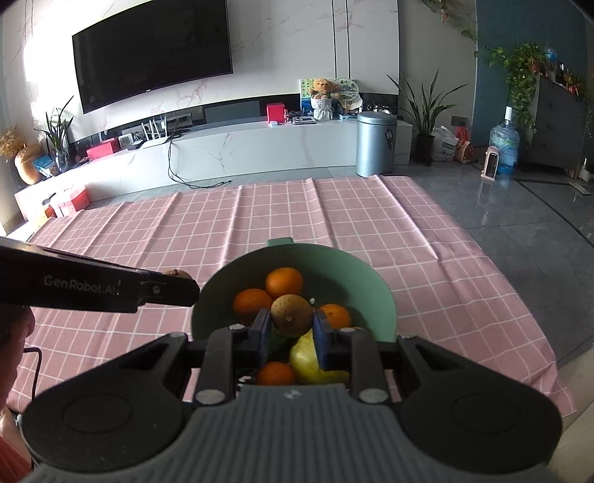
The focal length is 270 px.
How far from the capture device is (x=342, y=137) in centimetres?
168.7

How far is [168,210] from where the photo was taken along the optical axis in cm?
59.2

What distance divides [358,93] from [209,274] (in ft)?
5.826

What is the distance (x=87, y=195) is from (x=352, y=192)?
2047mm

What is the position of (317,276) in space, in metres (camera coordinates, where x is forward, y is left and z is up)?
(0.334, -0.029, -0.031)

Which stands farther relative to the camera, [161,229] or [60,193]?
[60,193]

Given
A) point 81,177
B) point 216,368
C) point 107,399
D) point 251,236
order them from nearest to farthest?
point 107,399, point 216,368, point 251,236, point 81,177

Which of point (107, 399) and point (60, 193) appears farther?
point (60, 193)

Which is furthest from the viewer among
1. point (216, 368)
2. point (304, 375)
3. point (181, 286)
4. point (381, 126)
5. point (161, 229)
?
point (381, 126)

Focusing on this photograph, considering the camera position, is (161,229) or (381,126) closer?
(161,229)

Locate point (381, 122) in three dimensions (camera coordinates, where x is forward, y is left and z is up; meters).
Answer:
(1.400, -0.496, 0.729)

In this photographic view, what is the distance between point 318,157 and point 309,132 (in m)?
0.184

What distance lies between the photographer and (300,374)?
23.4 centimetres

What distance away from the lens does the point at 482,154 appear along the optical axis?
1.990 meters

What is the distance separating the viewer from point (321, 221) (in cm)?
50.9

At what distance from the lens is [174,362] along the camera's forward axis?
0.236ft

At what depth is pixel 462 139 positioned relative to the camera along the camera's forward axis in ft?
6.085

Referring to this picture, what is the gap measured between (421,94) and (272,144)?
1.243 meters

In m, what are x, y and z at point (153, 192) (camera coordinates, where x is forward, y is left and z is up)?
(1.701, 0.952, 0.400)

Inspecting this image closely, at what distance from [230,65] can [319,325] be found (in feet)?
6.099

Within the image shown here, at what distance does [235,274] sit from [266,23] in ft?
6.119

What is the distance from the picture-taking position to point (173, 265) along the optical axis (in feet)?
1.425

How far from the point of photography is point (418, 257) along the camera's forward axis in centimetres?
41.1
